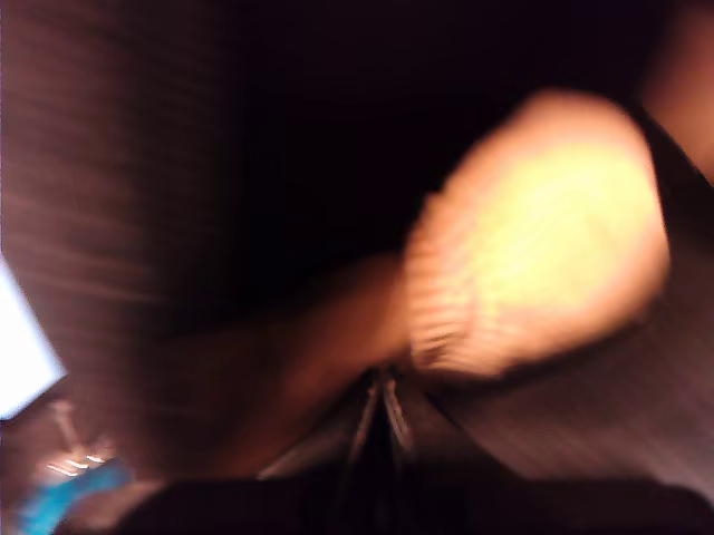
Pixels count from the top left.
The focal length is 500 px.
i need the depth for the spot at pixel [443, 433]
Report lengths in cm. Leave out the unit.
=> 9.5
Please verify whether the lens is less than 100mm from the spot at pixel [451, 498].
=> Yes
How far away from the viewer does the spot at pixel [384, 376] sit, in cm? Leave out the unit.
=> 12.5
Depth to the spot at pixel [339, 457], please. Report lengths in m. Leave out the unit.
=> 0.087
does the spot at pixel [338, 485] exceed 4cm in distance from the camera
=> Yes
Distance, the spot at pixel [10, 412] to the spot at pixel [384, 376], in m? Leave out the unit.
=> 0.459
